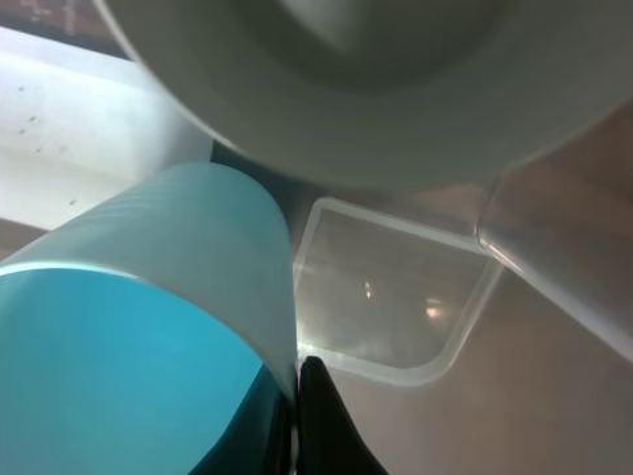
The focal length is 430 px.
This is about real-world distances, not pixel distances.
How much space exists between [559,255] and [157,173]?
0.512 feet

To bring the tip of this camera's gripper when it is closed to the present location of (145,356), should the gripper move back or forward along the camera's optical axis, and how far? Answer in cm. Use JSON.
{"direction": "forward", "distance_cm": 5.1}

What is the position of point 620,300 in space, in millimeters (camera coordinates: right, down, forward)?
(122, 25, 179)

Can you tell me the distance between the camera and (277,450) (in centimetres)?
6.5

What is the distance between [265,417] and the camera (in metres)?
0.071

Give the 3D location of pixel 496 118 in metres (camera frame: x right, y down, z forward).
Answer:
(0.040, -0.027, 0.099)

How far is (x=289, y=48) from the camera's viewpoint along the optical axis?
0.444ft

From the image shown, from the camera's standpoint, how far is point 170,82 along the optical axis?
0.269 feet

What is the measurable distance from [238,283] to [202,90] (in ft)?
0.139

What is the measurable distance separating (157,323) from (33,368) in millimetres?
41

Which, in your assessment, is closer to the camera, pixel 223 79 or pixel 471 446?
pixel 223 79

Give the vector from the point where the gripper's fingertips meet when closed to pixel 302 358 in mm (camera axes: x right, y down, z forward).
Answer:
(0, 18, 92)

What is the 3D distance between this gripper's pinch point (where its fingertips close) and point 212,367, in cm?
6.0

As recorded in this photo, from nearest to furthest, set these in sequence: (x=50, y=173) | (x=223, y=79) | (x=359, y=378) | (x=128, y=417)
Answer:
(x=223, y=79)
(x=128, y=417)
(x=50, y=173)
(x=359, y=378)

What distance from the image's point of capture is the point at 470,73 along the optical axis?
0.417ft

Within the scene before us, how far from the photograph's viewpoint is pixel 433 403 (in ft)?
0.655

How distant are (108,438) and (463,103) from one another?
0.139m

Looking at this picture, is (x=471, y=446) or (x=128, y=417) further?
(x=471, y=446)

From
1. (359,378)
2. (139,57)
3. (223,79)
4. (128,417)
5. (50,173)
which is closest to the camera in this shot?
(139,57)

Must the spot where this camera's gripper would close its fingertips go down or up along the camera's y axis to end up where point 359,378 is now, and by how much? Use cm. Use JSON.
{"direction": "down", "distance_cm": 2.9}

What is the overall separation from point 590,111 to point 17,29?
168 mm

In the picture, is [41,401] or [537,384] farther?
[537,384]

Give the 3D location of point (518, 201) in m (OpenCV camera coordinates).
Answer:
(0.074, -0.013, 0.163)

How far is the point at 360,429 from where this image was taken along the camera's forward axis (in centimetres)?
20.6

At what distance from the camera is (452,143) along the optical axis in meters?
0.097

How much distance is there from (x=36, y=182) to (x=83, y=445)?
9.9 cm

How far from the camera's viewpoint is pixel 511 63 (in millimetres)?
116
